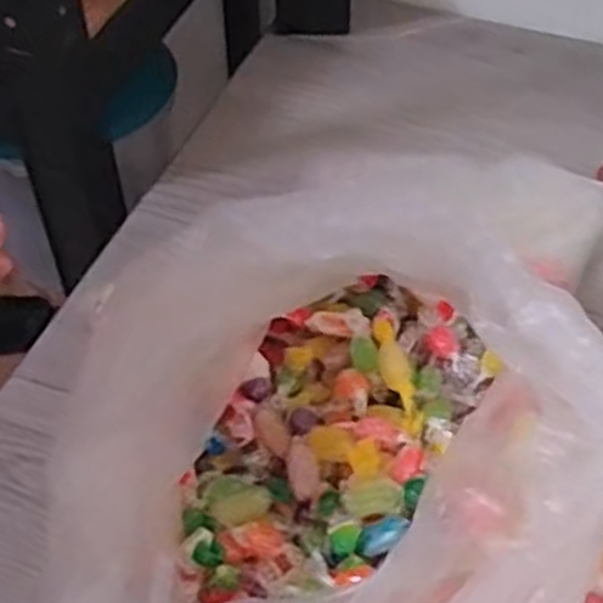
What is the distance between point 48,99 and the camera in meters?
0.527

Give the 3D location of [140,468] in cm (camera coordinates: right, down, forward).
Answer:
(-6.4, 6.7, 36.9)

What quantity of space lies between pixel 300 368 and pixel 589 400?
0.147 m

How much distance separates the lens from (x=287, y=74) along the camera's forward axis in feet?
2.116

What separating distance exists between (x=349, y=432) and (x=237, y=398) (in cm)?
5.4

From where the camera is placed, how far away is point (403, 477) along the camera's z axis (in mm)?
381

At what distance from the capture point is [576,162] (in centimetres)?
60.9

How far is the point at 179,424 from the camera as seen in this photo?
37.7cm

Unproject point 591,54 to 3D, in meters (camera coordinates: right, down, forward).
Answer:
(0.220, -0.188, 0.641)

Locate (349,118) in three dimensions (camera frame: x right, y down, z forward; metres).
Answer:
(0.035, -0.130, 0.616)

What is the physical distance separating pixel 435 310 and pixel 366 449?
92mm

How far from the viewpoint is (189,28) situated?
773mm

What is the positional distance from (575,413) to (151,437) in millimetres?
170

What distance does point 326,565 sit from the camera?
0.384 m

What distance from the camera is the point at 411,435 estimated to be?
1.295ft

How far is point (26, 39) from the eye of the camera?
19.20 inches

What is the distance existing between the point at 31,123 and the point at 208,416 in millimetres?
248
